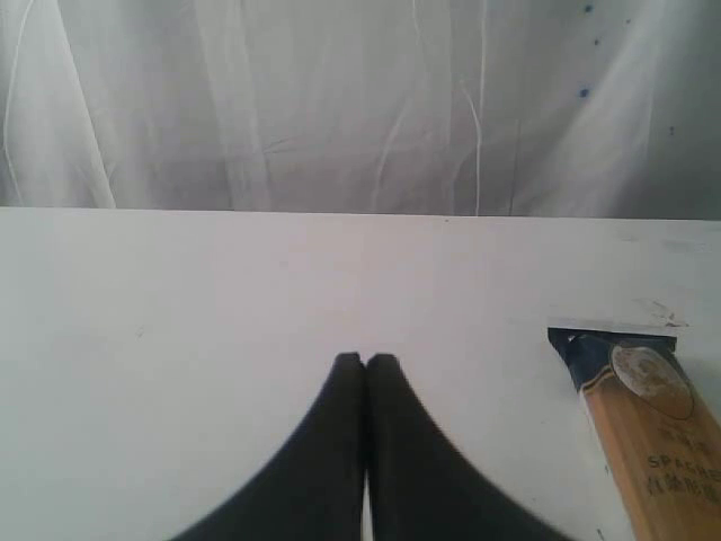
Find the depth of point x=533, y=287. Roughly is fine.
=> Estimated at 55 cm.
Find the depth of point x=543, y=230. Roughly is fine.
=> Estimated at 69 cm.
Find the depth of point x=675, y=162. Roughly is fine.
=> Estimated at 75 cm.
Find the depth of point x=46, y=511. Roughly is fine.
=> Estimated at 32 cm.
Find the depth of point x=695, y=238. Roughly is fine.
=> Estimated at 65 cm.
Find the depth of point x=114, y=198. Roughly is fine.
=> Estimated at 86 cm.
